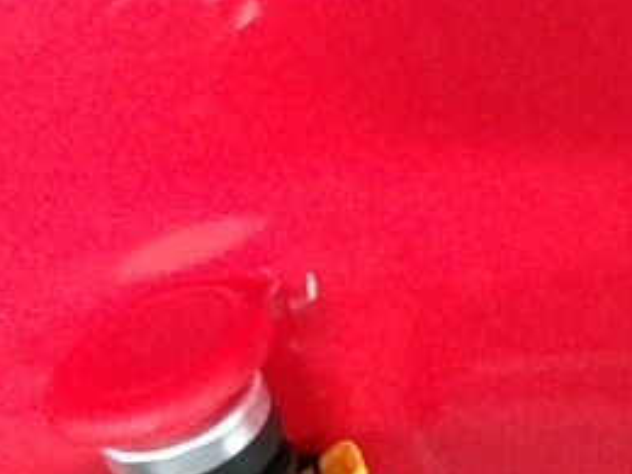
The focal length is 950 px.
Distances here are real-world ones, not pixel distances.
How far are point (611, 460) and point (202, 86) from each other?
0.326ft

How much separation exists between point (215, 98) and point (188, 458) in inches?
2.24

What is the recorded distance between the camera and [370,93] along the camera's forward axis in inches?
5.92

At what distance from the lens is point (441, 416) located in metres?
0.171

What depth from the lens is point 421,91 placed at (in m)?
0.150

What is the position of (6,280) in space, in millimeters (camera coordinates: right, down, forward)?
(-55, 8, 166)

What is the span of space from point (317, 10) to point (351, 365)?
6.2 cm

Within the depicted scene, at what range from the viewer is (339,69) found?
0.149 m

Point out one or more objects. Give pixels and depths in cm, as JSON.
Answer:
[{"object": "red-capped button", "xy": [200, 467], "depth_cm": 13.7}]

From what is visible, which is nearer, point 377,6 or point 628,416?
point 377,6

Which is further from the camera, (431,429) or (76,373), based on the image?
(431,429)

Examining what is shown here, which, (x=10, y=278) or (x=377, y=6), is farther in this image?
(x=10, y=278)

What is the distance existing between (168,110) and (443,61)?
0.145ft

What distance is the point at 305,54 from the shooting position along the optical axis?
149 millimetres

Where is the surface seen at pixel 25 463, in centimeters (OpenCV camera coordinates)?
(-5.7, 4.4, 18.0)

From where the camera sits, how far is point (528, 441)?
172 mm

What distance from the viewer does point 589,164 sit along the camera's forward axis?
0.153 m

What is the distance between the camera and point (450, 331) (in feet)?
0.541
